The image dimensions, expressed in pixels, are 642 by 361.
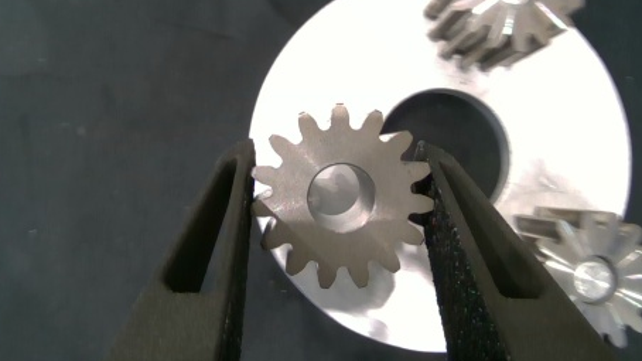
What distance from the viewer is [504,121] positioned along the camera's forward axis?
0.564 ft

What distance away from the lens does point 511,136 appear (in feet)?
0.565

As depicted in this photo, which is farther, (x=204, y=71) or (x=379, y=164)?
(x=204, y=71)

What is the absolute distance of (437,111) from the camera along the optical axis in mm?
177

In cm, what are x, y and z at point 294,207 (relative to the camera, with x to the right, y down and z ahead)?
(-0.6, 0.6, 10.2)

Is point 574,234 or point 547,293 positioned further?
point 574,234

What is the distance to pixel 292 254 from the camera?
0.334 ft

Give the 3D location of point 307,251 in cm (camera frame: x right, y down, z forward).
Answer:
(-0.3, 1.6, 10.2)

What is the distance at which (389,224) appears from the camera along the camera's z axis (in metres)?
0.104

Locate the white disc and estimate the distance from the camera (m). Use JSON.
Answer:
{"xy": [550, 115], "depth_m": 0.173}

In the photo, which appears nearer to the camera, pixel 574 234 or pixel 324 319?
pixel 574 234

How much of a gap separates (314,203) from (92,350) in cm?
11.5

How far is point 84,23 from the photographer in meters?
0.169

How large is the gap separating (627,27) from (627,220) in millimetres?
76

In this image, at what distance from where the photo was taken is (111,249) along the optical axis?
0.549 feet

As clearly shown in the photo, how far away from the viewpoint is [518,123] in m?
0.172

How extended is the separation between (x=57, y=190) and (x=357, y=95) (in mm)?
117

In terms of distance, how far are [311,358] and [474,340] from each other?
101 mm
